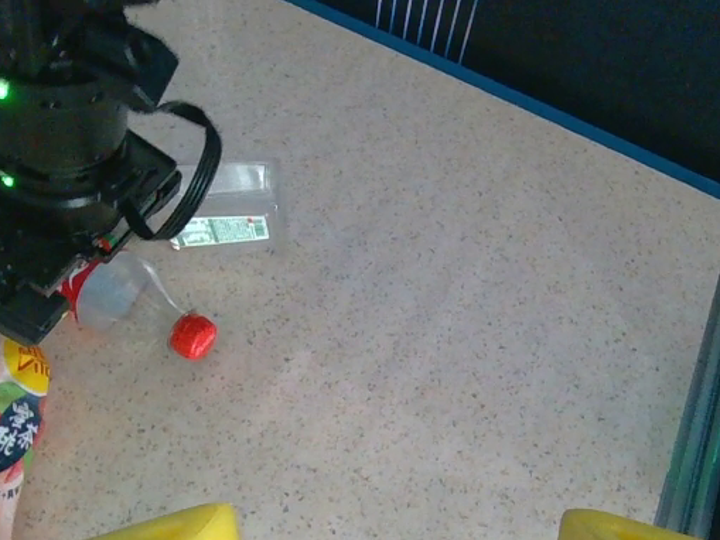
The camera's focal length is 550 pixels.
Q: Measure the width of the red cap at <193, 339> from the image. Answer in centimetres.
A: about 2.9 cm
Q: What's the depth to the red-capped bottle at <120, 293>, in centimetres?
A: about 37.7 cm
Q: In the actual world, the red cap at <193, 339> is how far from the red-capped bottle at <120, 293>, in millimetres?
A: about 62 mm
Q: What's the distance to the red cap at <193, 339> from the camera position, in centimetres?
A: about 37.0 cm
